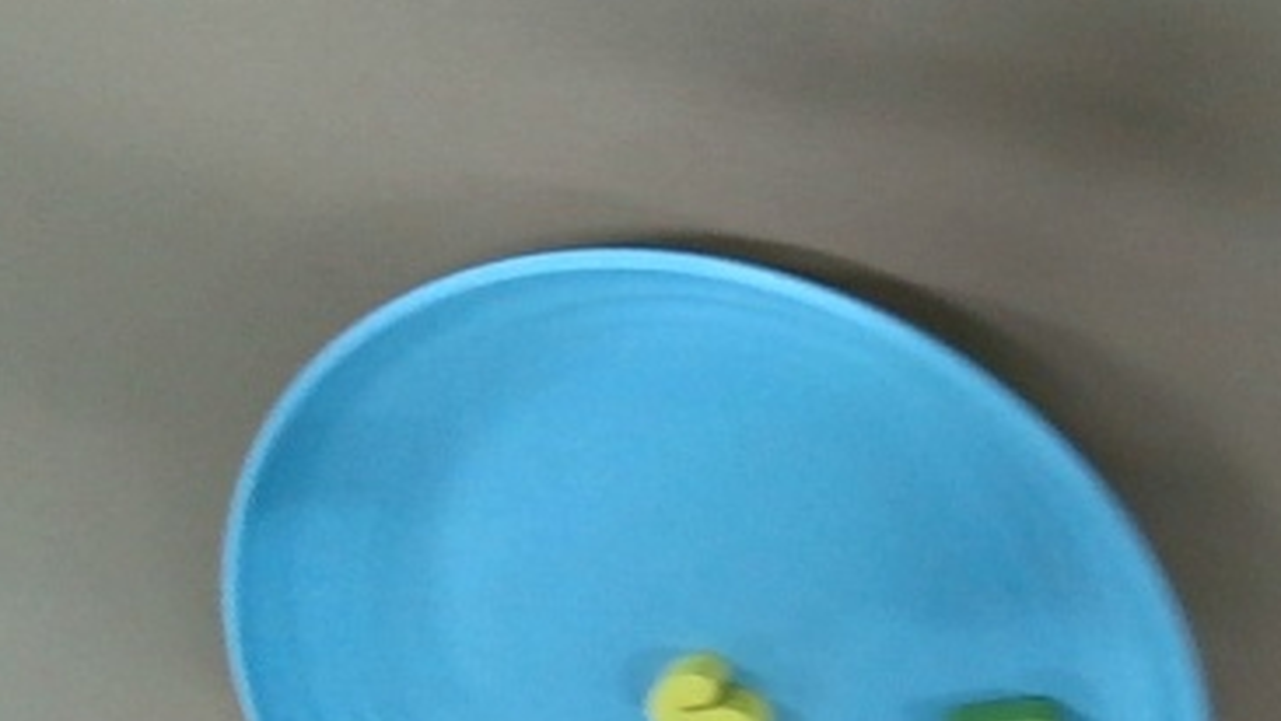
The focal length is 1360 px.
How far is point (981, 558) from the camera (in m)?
0.252
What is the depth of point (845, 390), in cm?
24.2
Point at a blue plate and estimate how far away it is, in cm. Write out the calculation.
Position in the image: (572, 470)
Opposite edges: (226, 594), (1207, 701)
Span in the image = √((1207 - 226)² + (701 - 594)²) = 987 px
Real span ≈ 19.1 cm
Distance = focal length · real span / span in the image = 1360 · 19.1 / 987 = 26.3 cm
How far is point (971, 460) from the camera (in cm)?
24.1
